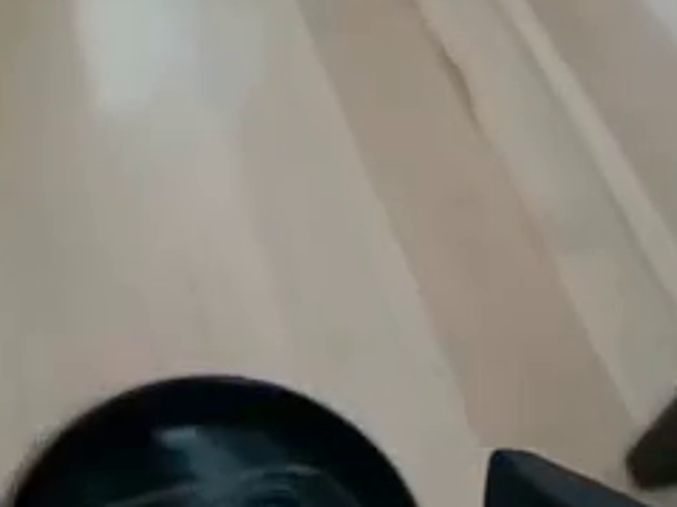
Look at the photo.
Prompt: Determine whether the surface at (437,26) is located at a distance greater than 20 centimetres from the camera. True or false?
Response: True

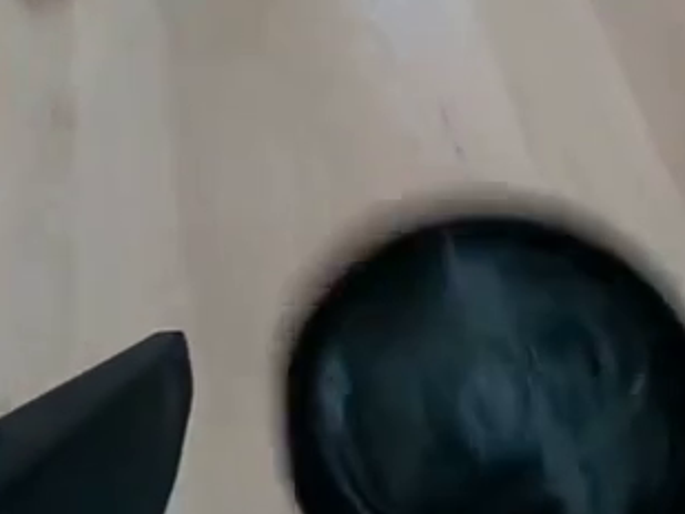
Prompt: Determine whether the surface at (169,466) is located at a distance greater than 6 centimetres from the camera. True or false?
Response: True

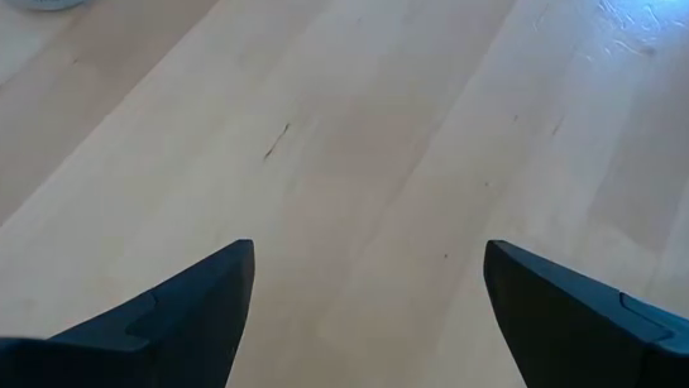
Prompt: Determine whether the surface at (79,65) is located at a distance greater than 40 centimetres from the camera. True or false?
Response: False

